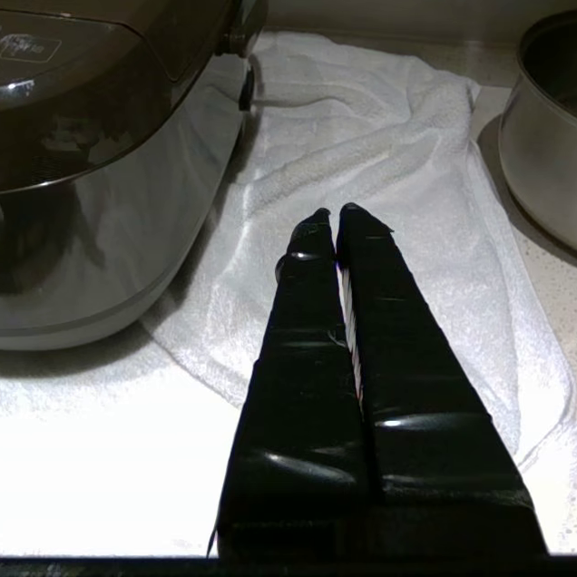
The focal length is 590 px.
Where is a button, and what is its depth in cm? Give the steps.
Position in the image: (24, 47)
Edges: (0, 45), (56, 51)
Span in pixels = √((56 − 0)² + (51 − 45)²) = 56 px
True span ≈ 2.4 cm
Depth = focal length × true span / span in pixels = 590 × 2.4 / 56 = 25.3 cm
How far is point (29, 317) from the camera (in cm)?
29.3
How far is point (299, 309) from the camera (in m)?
0.101
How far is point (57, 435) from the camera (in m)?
0.330
